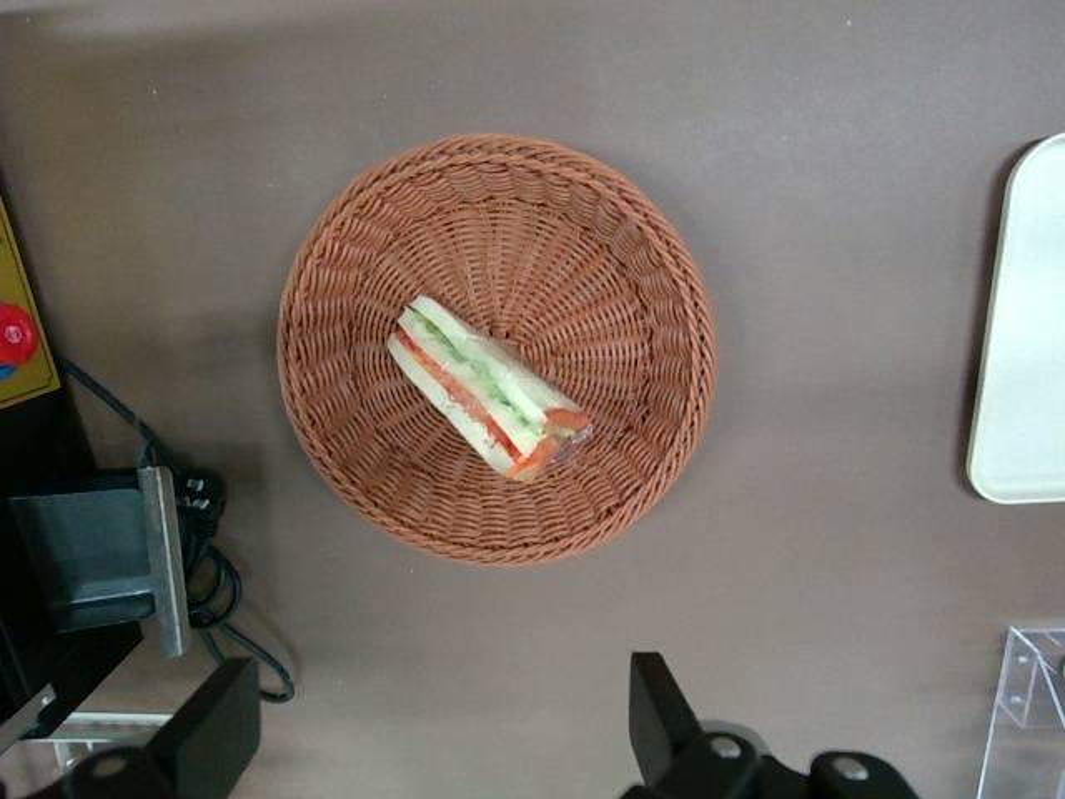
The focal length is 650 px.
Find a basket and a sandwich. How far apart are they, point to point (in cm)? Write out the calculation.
Basket: at (649, 250), depth ≈ 41.8 cm
Sandwich: at (485, 390), depth ≈ 39.8 cm
Offset in the image plane ≈ 13.9 cm
Depth offset = 41.8 − 39.8 = 2.0 cm
Total distance = √(offset in the image plane² + depth offset²) = √(13.9² + 2.0²) = 14.0 cm
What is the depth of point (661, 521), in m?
0.524
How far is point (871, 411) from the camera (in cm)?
49.1
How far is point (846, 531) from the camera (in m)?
0.521
